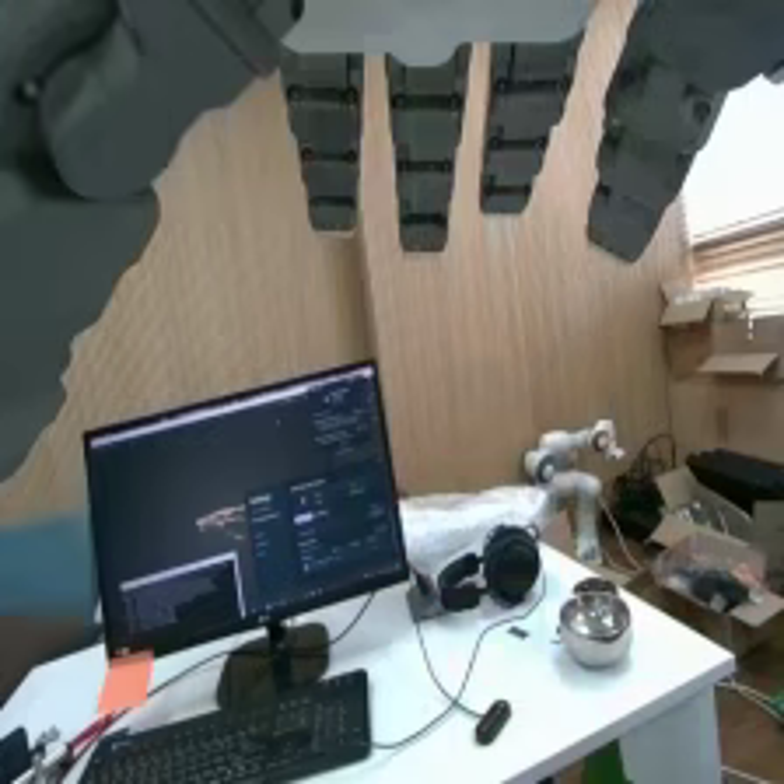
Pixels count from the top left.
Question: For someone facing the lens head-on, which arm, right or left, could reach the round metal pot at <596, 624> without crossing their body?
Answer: left

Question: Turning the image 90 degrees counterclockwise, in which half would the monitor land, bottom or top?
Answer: bottom

